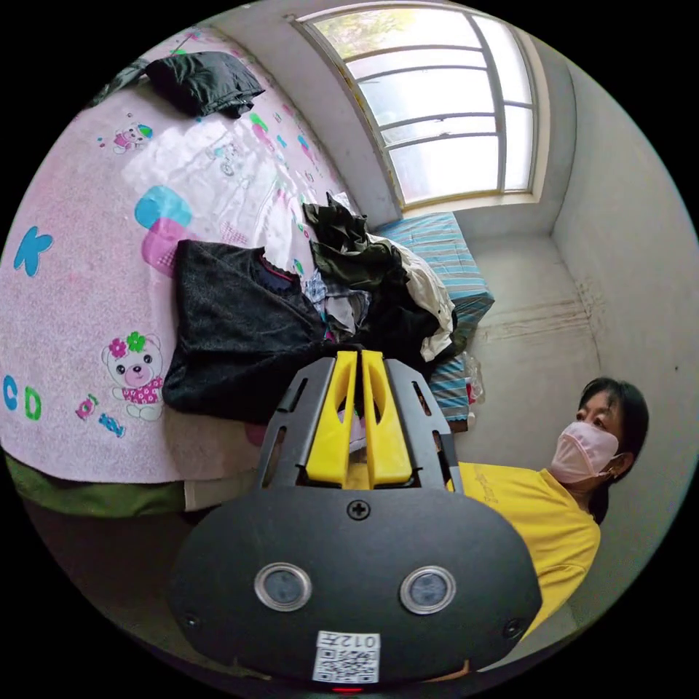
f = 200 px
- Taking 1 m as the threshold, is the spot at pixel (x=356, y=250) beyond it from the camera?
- no
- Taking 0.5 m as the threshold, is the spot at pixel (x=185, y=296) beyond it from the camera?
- no
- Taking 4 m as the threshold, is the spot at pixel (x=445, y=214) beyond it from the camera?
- no
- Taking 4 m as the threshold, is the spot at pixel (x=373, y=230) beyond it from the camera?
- no
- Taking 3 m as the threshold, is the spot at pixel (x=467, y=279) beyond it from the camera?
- no
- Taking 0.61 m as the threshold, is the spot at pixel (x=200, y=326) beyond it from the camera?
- no
